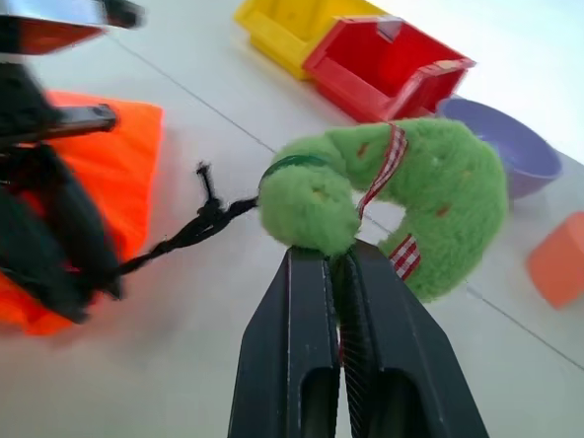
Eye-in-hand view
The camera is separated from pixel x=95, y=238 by 16.1 cm.
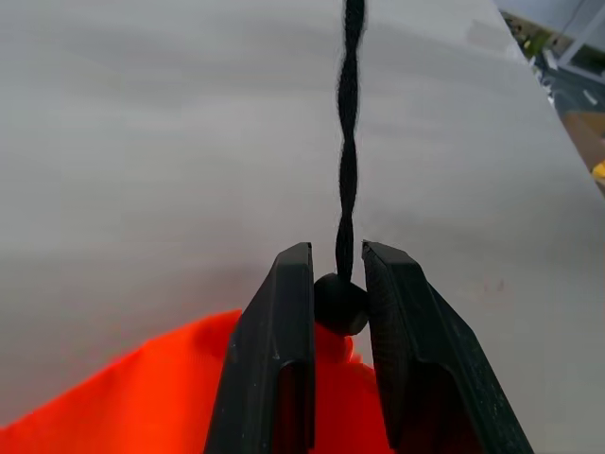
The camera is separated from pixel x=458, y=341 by 6.5 cm.
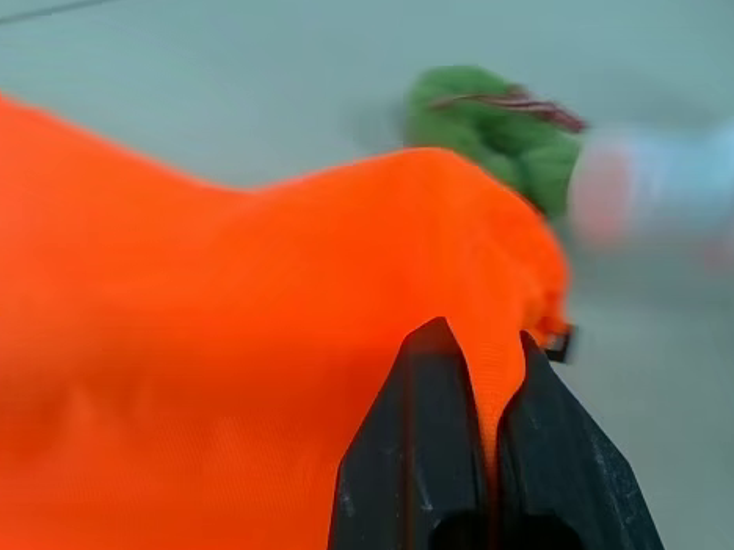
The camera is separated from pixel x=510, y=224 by 10.3 cm.
